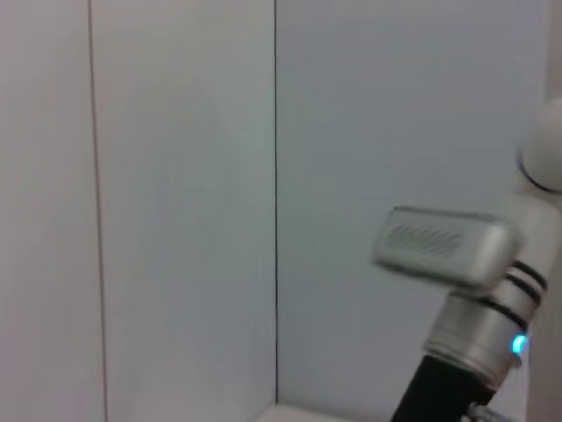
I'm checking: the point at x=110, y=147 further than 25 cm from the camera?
yep

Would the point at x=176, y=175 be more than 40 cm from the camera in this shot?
yep

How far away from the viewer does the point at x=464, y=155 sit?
78.9 cm

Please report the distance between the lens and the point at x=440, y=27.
78.3 cm

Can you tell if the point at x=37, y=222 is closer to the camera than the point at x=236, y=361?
yep

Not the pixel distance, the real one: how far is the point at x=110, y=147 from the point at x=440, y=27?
51.0 cm

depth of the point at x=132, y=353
60.2 cm

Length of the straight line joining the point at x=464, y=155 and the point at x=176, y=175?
42.2 cm

